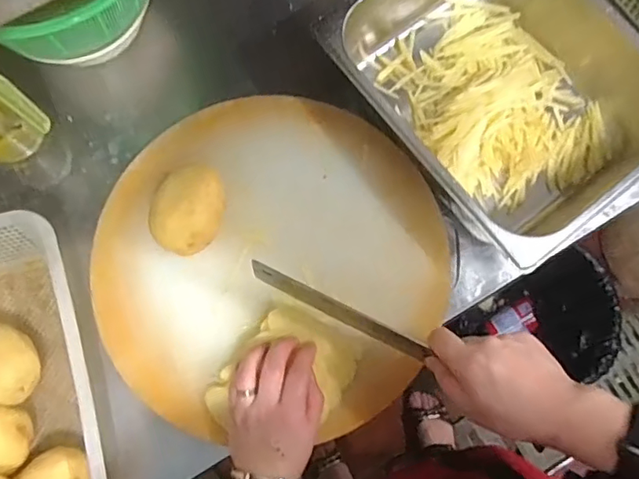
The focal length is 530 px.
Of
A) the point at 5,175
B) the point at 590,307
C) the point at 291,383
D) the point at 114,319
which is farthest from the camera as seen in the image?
the point at 590,307

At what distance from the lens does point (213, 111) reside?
1.862 feet

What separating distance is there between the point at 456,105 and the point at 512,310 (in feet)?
2.400

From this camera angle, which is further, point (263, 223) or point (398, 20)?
point (398, 20)

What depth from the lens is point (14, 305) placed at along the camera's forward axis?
557 mm

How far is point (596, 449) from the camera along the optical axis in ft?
1.192

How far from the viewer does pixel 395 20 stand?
611 millimetres

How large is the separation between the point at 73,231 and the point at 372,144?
1.125ft

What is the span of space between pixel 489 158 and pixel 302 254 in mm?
230

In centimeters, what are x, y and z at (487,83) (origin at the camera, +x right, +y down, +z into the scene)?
(18.0, -16.8, 57.4)

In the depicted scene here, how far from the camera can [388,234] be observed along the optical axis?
55.2 centimetres

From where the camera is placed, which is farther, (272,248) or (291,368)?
(272,248)

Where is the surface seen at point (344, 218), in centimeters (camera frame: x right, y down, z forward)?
(2.6, -2.2, 55.7)

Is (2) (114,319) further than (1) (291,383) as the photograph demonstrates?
Yes

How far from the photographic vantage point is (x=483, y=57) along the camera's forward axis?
1.989 ft

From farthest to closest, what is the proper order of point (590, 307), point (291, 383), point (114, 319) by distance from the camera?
1. point (590, 307)
2. point (114, 319)
3. point (291, 383)

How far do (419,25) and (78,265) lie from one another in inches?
18.40

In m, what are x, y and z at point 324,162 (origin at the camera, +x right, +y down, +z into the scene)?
(0.005, -0.081, 0.560)

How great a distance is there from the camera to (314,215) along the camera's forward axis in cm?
55.6

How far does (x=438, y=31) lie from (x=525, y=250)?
290 mm

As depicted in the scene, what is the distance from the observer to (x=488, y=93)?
56.9cm

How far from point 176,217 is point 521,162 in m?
0.368

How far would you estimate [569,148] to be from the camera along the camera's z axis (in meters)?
0.589
